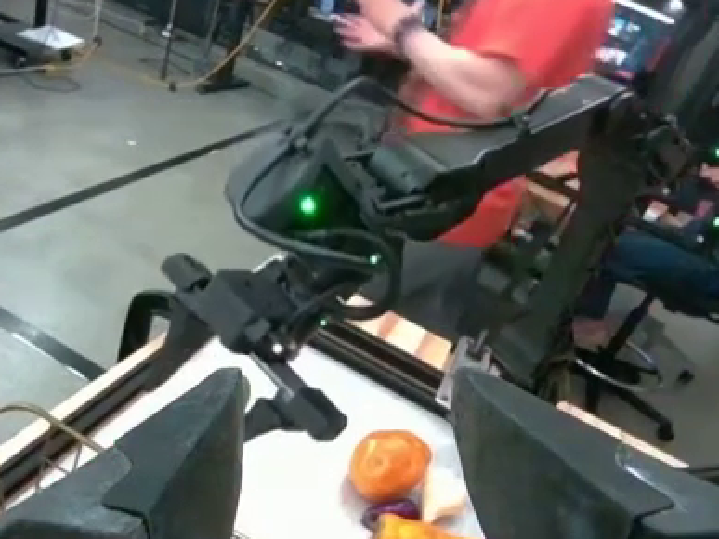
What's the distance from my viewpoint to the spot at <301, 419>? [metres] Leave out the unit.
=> 0.408
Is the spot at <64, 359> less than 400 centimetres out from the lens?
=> Yep.
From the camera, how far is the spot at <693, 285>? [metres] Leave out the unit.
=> 2.224
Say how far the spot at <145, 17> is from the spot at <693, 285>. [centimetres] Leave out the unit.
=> 445.1
